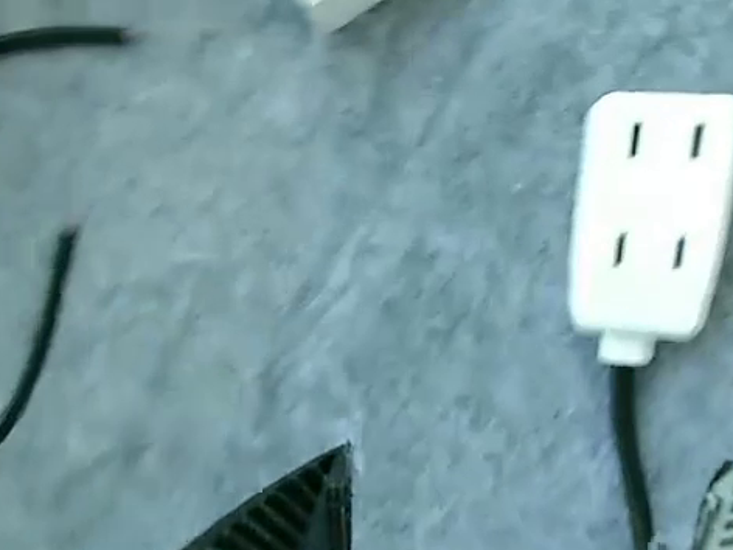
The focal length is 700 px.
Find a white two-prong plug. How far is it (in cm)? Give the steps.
Pixel: (660, 151)
Edge pixels: (634, 365), (668, 94)
Size in pixels = sqrt((668 - 634)^2 + (365 - 94)^2) = 273 px
Physical size: about 5.8 cm
Depth = focal length * physical size / size in pixels = 700 * 5.8 / 273 = 14.9 cm
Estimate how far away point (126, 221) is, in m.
0.20
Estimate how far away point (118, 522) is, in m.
0.20
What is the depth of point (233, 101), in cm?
18.7
